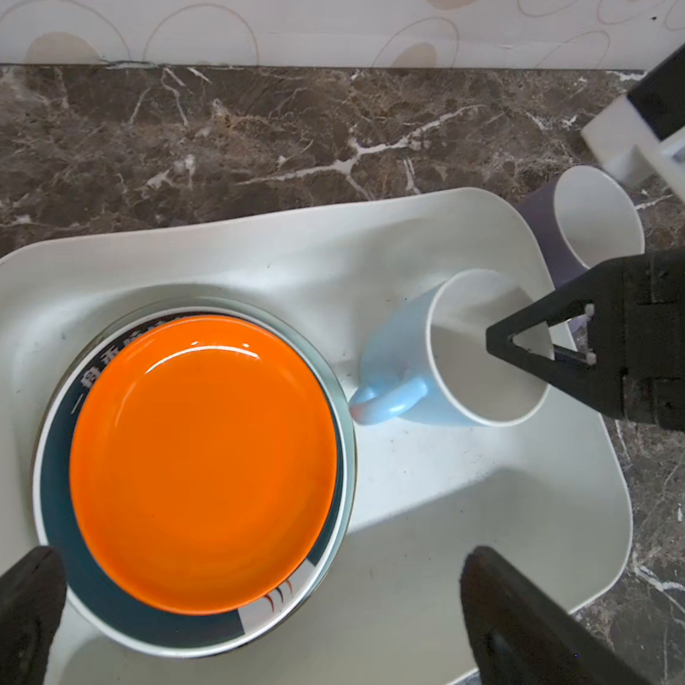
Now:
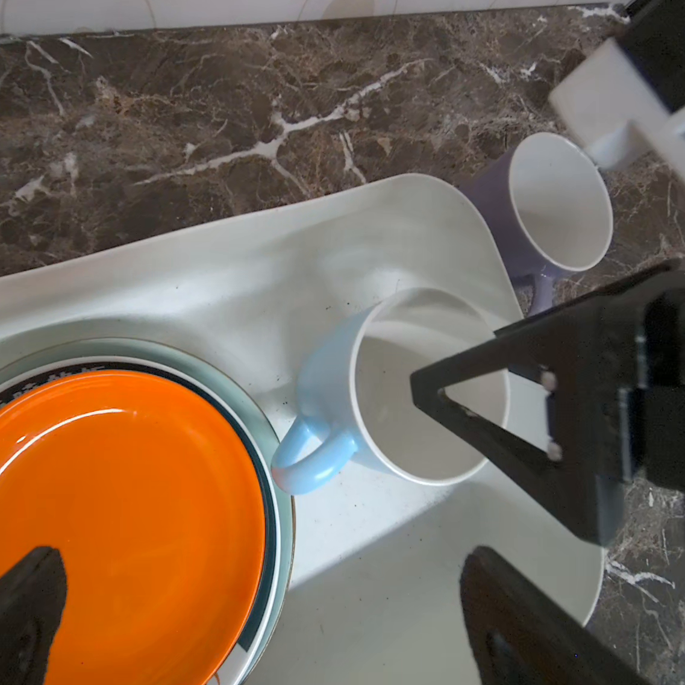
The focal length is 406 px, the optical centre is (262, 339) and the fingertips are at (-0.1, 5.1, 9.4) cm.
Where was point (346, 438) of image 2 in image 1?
[417, 381]
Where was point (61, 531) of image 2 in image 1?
[175, 440]
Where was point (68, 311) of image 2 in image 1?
[185, 273]
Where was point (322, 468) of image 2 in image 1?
[397, 399]
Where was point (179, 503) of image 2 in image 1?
[267, 430]
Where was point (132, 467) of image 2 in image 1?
[232, 396]
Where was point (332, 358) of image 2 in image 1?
[405, 323]
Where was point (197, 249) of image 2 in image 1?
[290, 230]
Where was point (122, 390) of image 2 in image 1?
[230, 332]
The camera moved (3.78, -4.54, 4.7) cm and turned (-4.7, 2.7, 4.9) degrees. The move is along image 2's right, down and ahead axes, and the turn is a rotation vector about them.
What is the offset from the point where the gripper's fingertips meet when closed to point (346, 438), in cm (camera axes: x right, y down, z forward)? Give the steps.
In image 1: (417, 381)
Lens distortion: small
With the camera's turn undone = (417, 381) rotated by (4.7, -2.7, -4.9) degrees = (396, 335)
Parallax in y = 335 - 438 = -103 px
Pixels from centre = 335 - 339 = -4 px
Depth = (focal length * move down - pixels from centre * move ahead) / parallax = (406 * (-4.54) - (-4) * 4.7) / (-103) = (-1843.24 - (-18.8)) / (-103) = -1824.44 / (-103) = 17.7 cm
Right of the camera ≈ 3.7 cm
Down from the camera ≈ 4.0 cm
From the fingertips = (right, down, depth) - fingertips = (3.7, 4.0, 17.7) - (-0.1, 5.1, 9.4) = (3.8, -1.1, 8.3) cm
Between the fingers? no
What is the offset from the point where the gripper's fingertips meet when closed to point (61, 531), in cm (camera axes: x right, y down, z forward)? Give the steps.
In image 1: (175, 440)
Lens distortion: small
With the camera's turn undone = (175, 440) rotated by (4.7, -2.7, -4.9) degrees = (164, 414)
Parallax in y = 414 - 531 = -117 px
Pixels from centre = 414 - 339 = 75 px
Depth = (focal length * move down - pixels from centre * move ahead) / parallax = (406 * (-4.54) - 75 * 4.7) / (-117) = (-1843.24 - 352.5) / (-117) = -2195.74 / (-117) = 18.8 cm
Right of the camera ≈ -9.3 cm
Down from the camera ≈ 8.3 cm
From the fingertips = (right, down, depth) - fingertips = (-9.3, 8.3, 18.8) - (-0.1, 5.1, 9.4) = (-9.2, 3.2, 9.4) cm
Between the fingers? no
